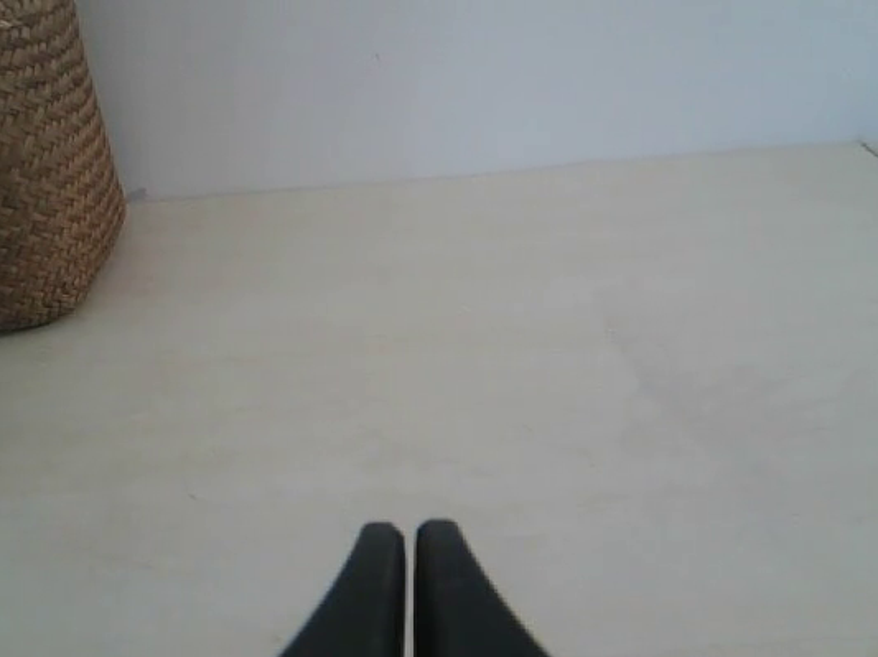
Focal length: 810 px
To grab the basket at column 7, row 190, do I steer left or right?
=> Left
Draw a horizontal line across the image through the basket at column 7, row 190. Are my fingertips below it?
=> Yes
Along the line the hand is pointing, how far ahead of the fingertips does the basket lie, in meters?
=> About 0.375 m
